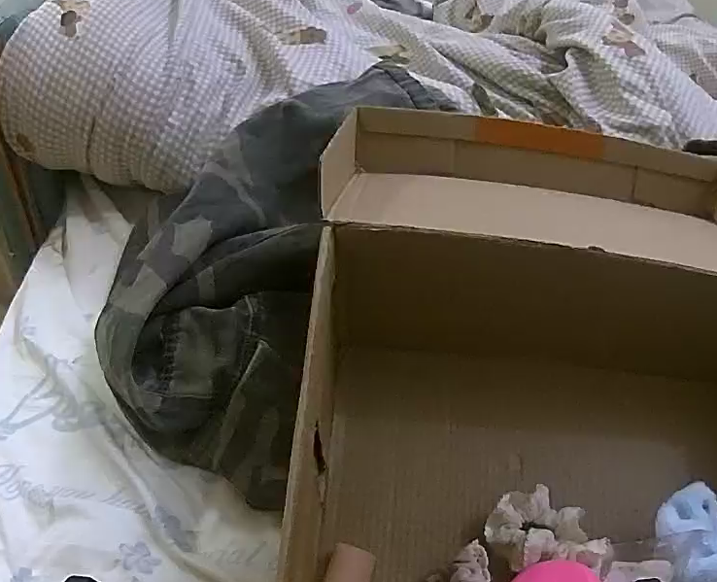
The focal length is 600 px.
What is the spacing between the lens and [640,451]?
1.027 ft

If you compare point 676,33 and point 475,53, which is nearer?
point 475,53

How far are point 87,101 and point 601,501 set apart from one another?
1.534 feet

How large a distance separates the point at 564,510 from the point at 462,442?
0.226 ft

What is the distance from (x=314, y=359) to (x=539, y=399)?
16.0 centimetres

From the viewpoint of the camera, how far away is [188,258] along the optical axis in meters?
0.34

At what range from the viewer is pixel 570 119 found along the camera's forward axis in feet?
1.74

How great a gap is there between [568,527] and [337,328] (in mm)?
159

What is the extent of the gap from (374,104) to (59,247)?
0.30 metres

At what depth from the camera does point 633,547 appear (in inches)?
10.91

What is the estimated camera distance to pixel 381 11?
73.6cm

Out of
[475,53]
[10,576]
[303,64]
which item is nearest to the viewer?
[10,576]

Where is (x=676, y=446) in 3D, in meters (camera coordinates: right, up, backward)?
(0.192, -0.086, -0.315)

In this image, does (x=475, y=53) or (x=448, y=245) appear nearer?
(x=448, y=245)

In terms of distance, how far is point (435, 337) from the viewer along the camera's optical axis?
13.25 inches

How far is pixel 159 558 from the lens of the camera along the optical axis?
27.1 centimetres

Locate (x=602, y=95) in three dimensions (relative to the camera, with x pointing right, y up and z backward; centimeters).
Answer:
(22.7, 19.4, -51.7)

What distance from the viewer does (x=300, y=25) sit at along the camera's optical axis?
57.9cm

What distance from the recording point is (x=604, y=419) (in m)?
0.33

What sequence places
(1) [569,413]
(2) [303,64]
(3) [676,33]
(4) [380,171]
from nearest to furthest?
(1) [569,413] < (4) [380,171] < (2) [303,64] < (3) [676,33]

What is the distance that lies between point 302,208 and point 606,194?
22.6 centimetres

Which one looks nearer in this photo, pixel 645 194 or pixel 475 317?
pixel 475 317

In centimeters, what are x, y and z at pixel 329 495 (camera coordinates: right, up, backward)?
(-1.5, -10.6, -29.9)
